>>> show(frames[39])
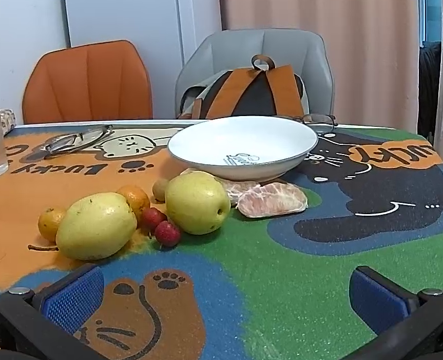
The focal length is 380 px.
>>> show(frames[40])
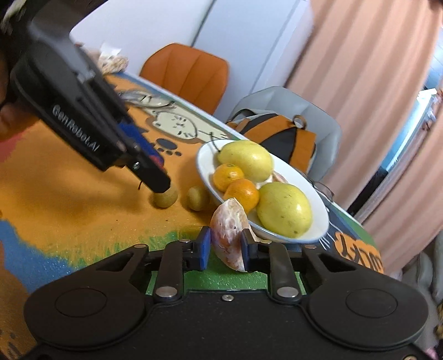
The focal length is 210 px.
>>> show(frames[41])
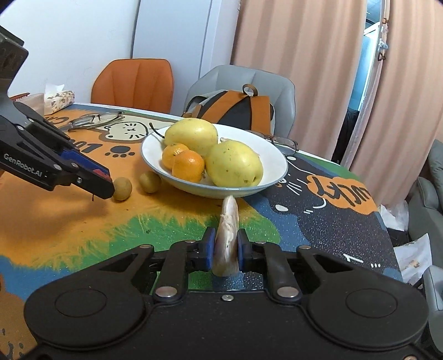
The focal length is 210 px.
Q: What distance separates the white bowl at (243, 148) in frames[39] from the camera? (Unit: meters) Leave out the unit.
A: 0.578
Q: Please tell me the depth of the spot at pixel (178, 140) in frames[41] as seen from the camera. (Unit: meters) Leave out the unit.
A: 0.283
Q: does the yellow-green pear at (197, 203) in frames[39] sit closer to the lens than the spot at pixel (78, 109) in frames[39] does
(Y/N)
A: Y.
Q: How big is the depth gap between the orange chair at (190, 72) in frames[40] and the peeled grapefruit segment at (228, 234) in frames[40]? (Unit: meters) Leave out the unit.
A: 0.874
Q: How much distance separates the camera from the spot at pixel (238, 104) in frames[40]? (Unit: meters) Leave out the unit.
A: 0.835
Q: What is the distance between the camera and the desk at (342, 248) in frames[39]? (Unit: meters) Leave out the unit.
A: 0.344
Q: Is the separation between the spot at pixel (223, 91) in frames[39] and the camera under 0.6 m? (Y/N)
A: N.
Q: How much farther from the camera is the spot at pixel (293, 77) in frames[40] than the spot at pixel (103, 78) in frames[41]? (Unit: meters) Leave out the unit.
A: 0.411
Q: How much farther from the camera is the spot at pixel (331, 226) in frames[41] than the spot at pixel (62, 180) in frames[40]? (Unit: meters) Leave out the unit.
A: 0.071
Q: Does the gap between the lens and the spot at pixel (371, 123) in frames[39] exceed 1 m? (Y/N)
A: Y.
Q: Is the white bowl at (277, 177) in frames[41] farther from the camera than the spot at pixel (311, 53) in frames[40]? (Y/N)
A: N.
